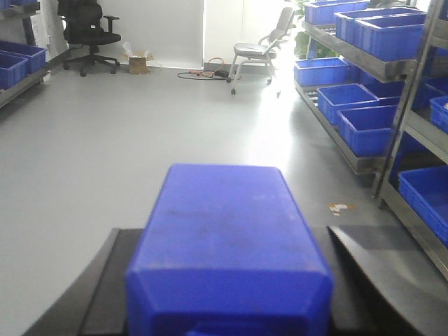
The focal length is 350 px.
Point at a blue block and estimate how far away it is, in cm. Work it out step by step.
Pixel: (227, 262)
Edge pixels: (136, 250), (318, 250)
Size in the image = 318 - 136 = 182 px
Real size: about 4.0 cm
Depth = focal length * real size / size in the image = 350 * 4.0 / 182 = 7.7 cm
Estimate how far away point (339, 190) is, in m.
2.006
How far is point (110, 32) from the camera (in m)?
3.911
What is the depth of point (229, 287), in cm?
6.8
